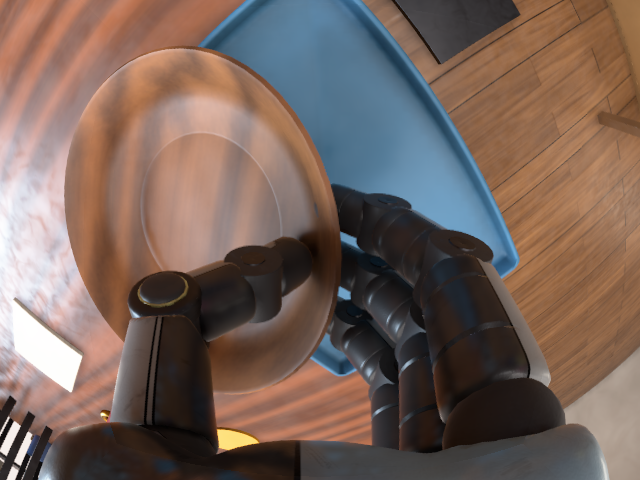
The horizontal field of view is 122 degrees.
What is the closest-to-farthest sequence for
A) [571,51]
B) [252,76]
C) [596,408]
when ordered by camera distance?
[252,76], [571,51], [596,408]

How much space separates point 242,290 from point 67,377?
20.11 inches

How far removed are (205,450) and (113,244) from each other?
196 mm

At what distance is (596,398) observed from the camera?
2253 millimetres

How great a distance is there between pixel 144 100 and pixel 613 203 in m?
2.078

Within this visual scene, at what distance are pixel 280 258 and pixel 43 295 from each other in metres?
0.376

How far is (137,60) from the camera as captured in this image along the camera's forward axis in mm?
115

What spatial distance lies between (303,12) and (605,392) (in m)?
4.622

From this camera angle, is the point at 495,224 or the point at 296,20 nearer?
the point at 296,20

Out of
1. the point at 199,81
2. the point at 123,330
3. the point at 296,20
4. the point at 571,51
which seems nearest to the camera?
the point at 199,81

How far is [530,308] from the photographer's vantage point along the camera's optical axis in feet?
4.840

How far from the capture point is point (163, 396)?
6.1 cm

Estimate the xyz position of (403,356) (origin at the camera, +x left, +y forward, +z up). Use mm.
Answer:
(-29, 97, -40)

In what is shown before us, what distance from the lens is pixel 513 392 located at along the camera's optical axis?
0.040 meters

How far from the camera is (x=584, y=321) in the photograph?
1.627 metres

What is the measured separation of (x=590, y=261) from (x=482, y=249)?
81.15 inches

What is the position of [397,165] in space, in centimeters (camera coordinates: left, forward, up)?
(-5.7, 21.2, 5.5)

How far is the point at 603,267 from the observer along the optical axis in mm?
1377

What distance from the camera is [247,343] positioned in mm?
182

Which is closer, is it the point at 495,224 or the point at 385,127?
the point at 385,127

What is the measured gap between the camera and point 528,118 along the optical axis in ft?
3.139

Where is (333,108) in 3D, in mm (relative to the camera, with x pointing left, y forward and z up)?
(-9, 191, 89)
